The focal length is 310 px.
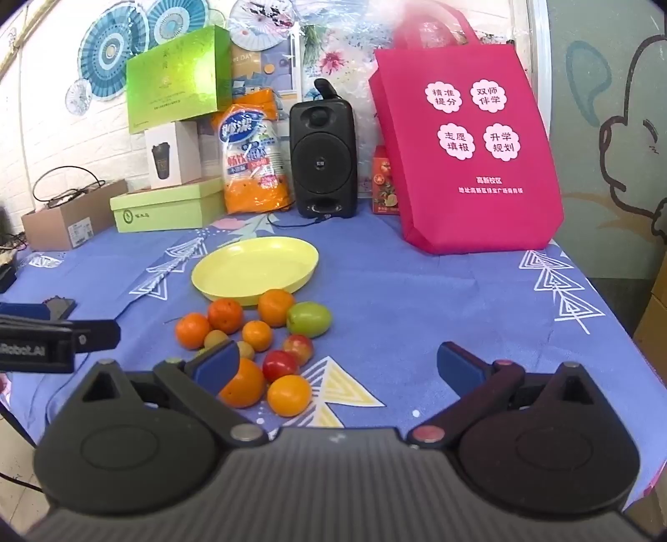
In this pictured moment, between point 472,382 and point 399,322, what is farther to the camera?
point 399,322

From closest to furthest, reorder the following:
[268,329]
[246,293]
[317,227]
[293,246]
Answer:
[268,329]
[246,293]
[293,246]
[317,227]

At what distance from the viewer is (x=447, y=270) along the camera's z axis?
1.362 feet

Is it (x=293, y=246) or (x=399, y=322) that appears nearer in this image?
(x=399, y=322)

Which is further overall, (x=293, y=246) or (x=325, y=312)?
(x=293, y=246)

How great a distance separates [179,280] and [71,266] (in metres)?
0.343

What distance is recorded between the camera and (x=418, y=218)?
0.432m

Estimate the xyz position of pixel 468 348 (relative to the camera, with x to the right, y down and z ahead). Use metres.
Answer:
(0.126, 0.078, 0.271)

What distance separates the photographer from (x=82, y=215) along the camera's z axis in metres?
0.582

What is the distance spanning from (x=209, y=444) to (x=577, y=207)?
0.874 m

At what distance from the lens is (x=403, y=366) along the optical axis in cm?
26.4

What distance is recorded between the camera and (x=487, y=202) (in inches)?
17.56

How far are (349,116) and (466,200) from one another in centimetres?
25.2

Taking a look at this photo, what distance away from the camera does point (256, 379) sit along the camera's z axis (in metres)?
0.228

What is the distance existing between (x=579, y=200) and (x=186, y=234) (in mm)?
923

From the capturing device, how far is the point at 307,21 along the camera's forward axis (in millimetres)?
509

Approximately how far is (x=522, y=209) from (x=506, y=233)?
5.7cm

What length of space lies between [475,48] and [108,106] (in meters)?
0.954

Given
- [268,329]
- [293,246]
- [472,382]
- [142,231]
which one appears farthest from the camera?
[142,231]

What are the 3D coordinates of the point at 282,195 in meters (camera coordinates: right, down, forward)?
(-0.115, -0.150, 0.633)

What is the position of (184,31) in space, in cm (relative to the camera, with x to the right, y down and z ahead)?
(-37.2, -57.5, 52.3)

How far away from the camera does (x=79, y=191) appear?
69.0 cm

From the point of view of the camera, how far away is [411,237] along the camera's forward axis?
46.0cm
